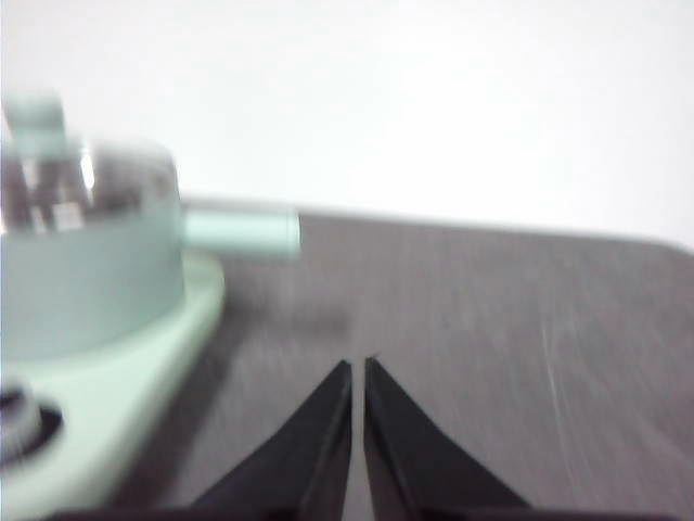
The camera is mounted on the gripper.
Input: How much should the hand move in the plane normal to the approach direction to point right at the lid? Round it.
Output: Approximately 19 cm to the left and 0 cm up.
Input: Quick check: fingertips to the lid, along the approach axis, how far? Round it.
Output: I'd say 21 cm.
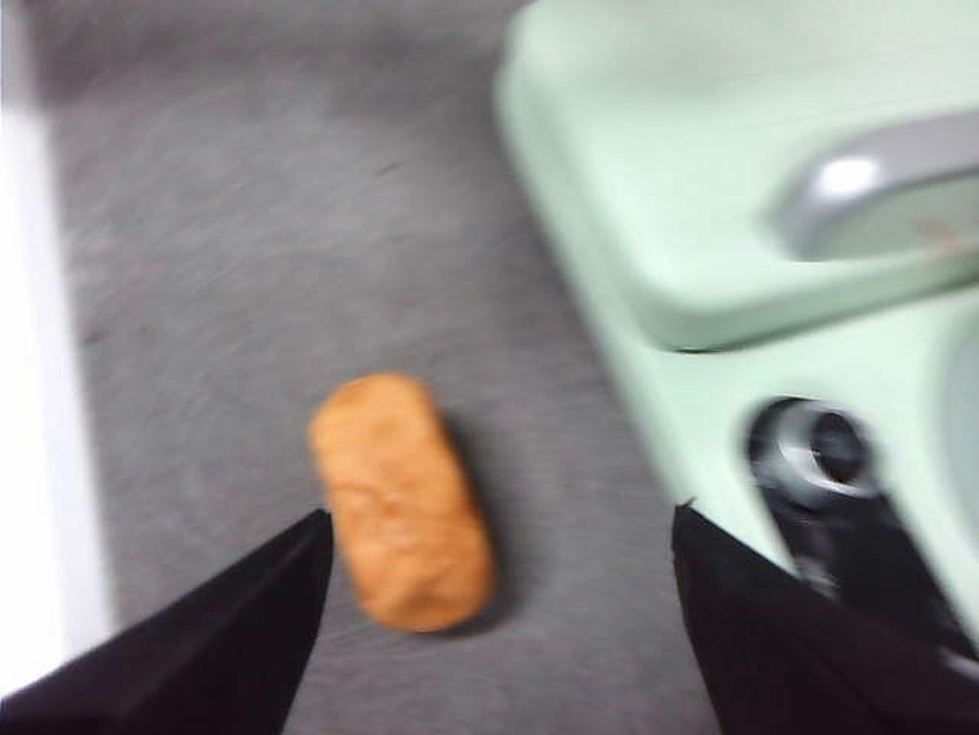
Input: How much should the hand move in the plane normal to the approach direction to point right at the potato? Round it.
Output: Approximately 3 cm to the left and 7 cm down.
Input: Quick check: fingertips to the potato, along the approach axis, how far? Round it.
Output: I'd say 9 cm.
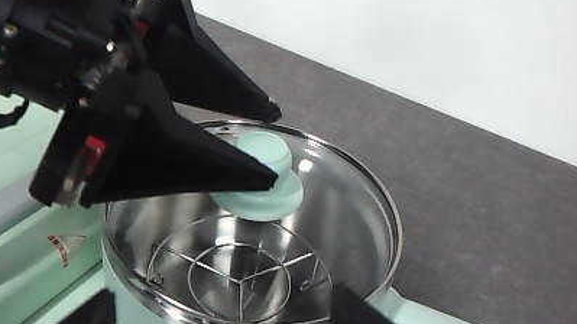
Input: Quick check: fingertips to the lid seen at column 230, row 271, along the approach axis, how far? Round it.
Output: I'd say 23 cm.
